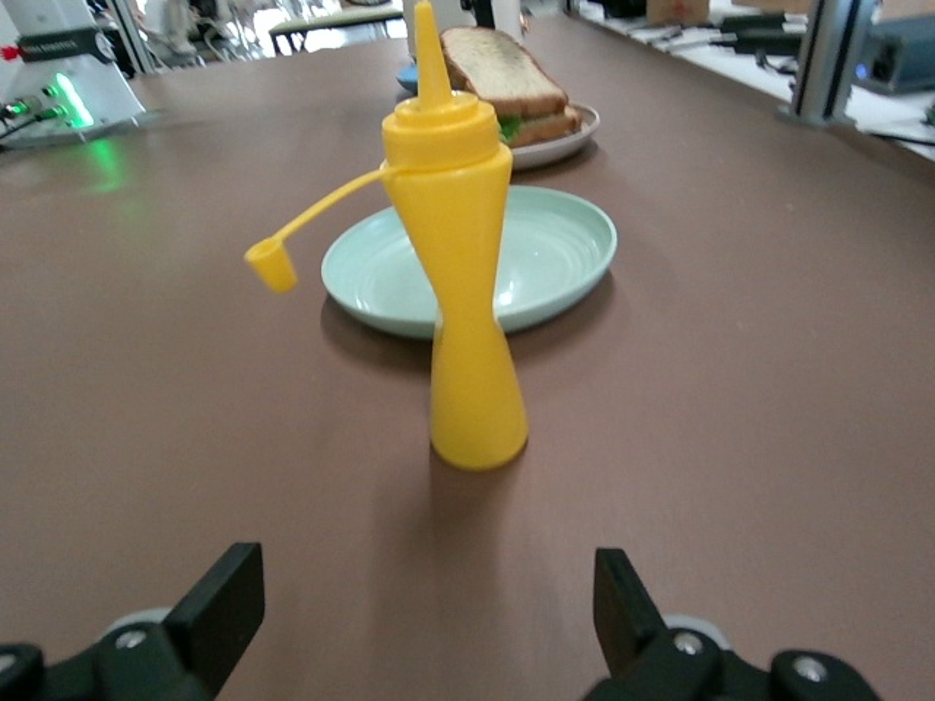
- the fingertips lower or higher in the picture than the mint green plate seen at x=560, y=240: lower
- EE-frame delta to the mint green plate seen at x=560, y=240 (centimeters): right: 8, then up: 11, then forward: 26
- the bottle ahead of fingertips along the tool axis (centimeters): 3
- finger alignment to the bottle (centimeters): right: 0, then up: 12
